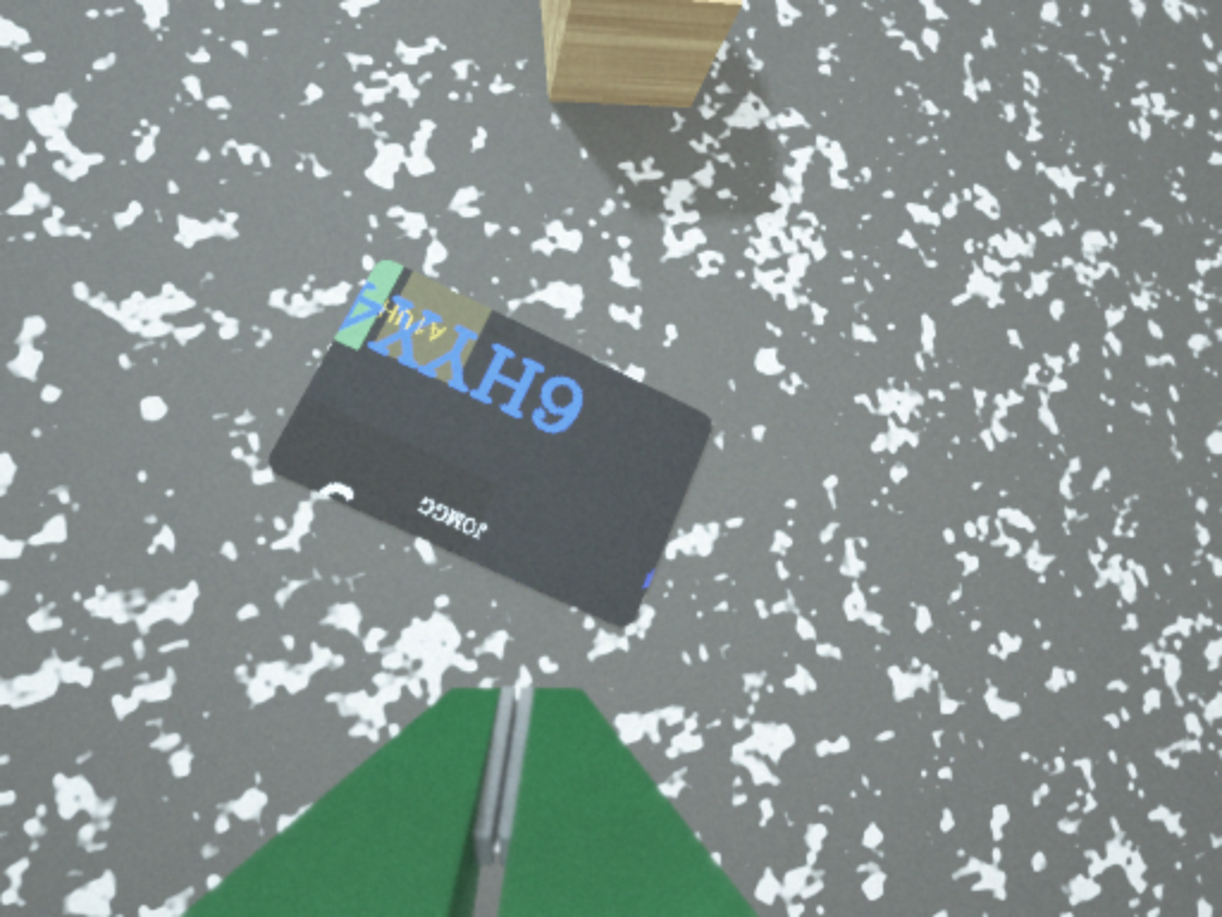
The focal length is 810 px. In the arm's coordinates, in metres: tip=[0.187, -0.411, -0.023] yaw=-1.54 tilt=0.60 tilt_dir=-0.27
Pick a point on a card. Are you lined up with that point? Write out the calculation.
Card: at (495, 442)
Going straight down, the gripper lands at: (484, 663)
Offset right in the image ≈ 0.000 m
Offset up in the image ≈ 0.048 m
Image right, in the arm's axes = (cos(yaw), sin(yaw)) = (cos(-1.54), sin(-1.54)) = (0.031, -1.000)
Image up, in the arm's axes = (-sin(yaw), cos(yaw)) = (1.000, 0.031)
Move = offset right × image right + offset up × image up = 0.000 × (0.031, -1.000) + 0.048 × (1.000, 0.031) = (0.048, 0.001) m
Target = tip + move = (0.187, -0.411) + (0.048, 0.001) = (0.235, -0.410) m
Length of the move = √(0.048² + 0.001²) = 0.048 m
Lined up (within 0.02 m)? 0.048 ≥ 0.02, so no
